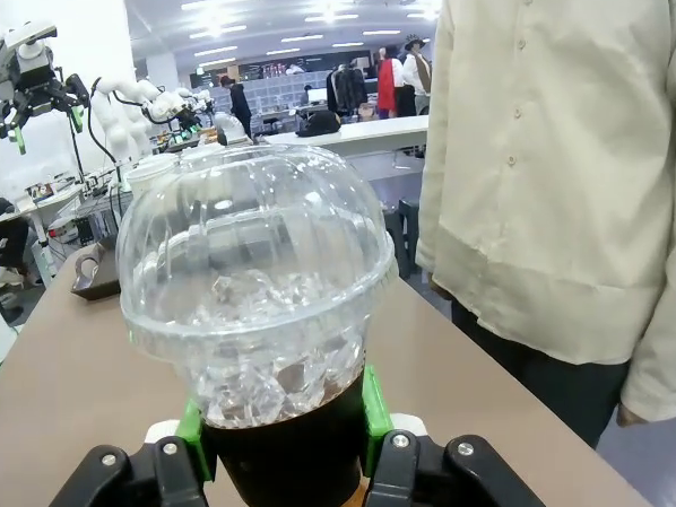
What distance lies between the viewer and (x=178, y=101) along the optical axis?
2.337 m

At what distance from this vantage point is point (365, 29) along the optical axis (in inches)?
231.03

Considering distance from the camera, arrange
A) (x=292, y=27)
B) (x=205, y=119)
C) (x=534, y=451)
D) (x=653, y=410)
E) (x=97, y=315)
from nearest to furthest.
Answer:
(x=534, y=451), (x=653, y=410), (x=97, y=315), (x=205, y=119), (x=292, y=27)

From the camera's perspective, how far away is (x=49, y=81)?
18.39 inches

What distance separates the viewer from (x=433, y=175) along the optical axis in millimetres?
591

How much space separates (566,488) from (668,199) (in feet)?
0.997

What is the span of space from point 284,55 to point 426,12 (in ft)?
8.223

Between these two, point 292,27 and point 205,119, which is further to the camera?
point 292,27

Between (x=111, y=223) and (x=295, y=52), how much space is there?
4627 millimetres

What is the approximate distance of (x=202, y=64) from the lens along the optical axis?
5504 mm

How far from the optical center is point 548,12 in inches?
13.52

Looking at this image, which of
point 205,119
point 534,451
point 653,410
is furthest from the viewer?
point 205,119

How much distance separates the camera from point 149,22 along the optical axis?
4.574m

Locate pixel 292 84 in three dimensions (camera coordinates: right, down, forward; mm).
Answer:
(-696, -2621, 5937)

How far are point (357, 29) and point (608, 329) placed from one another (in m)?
6.549

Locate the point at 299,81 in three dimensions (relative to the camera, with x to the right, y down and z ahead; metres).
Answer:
(-0.593, -2.663, 5.950)

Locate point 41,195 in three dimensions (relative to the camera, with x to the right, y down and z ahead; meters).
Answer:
(-1.765, -0.357, 1.975)

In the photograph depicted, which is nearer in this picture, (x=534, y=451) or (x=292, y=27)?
(x=534, y=451)

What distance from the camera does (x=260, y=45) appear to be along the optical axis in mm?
5565

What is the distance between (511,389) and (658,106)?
31.1 centimetres

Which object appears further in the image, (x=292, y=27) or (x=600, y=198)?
(x=292, y=27)

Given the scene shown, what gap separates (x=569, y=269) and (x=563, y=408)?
207mm

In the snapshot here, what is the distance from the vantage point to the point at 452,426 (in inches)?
11.84
